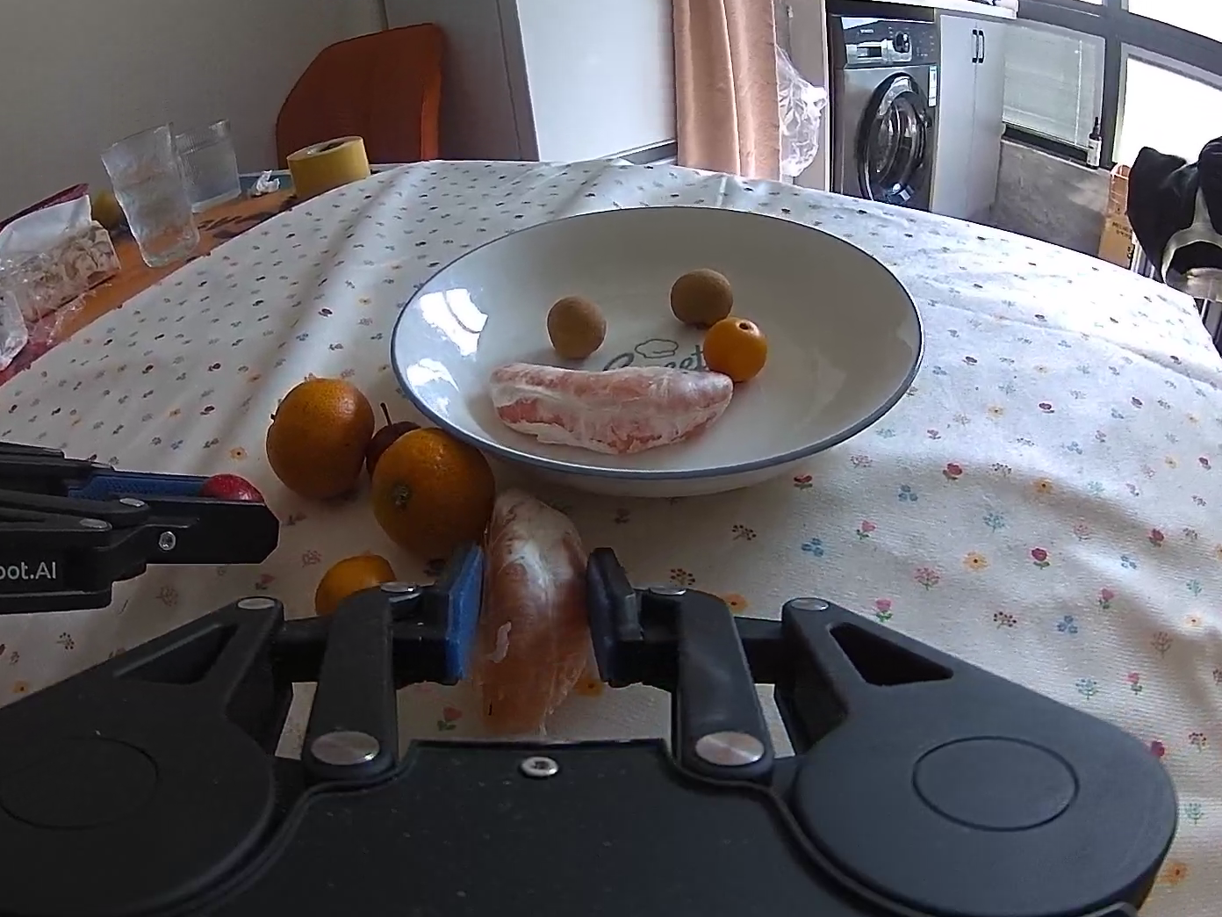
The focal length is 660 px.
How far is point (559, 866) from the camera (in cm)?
4.2
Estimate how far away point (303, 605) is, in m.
0.192
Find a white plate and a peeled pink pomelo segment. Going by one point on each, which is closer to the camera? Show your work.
White plate: pixel (838, 319), depth ≈ 25.2 cm
Peeled pink pomelo segment: pixel (624, 410), depth ≈ 21.7 cm
Depths: 21.7 < 25.2
Closer: peeled pink pomelo segment
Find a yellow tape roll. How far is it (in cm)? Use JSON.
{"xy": [332, 164], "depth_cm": 58.0}
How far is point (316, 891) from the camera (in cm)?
3.8
